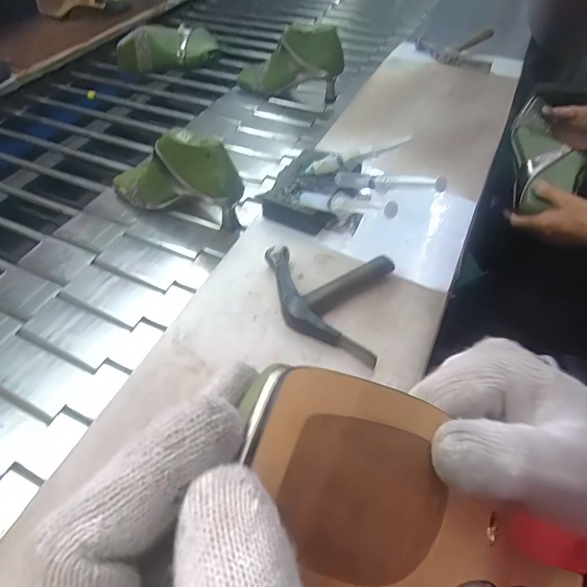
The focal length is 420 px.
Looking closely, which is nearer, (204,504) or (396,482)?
(204,504)

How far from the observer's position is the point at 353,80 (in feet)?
3.045

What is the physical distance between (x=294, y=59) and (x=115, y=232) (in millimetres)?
489

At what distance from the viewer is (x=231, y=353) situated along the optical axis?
41.2cm

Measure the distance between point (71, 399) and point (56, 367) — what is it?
50 millimetres

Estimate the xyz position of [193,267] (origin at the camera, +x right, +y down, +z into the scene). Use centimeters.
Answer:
(-13.5, -3.5, 57.0)

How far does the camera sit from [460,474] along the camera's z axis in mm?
155

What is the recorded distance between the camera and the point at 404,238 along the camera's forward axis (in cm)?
50.9

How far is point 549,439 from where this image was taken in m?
0.168

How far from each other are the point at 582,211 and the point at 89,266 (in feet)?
2.299

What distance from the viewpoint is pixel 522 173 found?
0.684 metres

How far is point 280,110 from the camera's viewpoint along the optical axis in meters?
0.852

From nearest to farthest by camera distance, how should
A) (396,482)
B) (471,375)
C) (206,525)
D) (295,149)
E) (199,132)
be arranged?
(206,525) → (396,482) → (471,375) → (295,149) → (199,132)

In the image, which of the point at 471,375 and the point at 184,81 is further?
the point at 184,81

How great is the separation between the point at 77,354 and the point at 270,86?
0.693m

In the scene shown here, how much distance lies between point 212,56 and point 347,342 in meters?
0.899

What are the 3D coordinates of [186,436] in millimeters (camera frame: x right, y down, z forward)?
(-29, 38, 113)

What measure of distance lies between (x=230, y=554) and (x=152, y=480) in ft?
0.089

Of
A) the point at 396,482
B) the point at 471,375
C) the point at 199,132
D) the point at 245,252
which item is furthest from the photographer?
the point at 199,132

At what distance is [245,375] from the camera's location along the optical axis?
14.6 centimetres

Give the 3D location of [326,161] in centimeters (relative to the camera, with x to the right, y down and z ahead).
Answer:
(4.1, -16.5, 53.0)

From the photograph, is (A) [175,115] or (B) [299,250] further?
(A) [175,115]

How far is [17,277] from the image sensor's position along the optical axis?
56.3 cm
